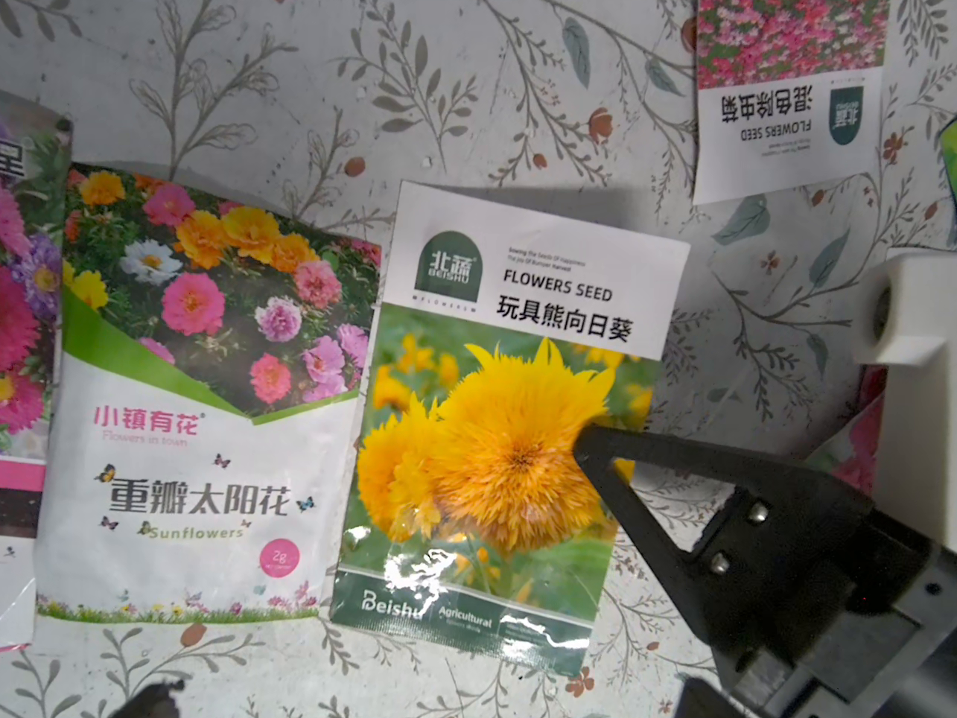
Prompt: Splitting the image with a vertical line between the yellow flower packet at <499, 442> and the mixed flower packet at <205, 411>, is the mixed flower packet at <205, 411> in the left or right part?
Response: left

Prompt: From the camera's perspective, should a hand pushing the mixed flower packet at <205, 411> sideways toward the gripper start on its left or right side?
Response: left

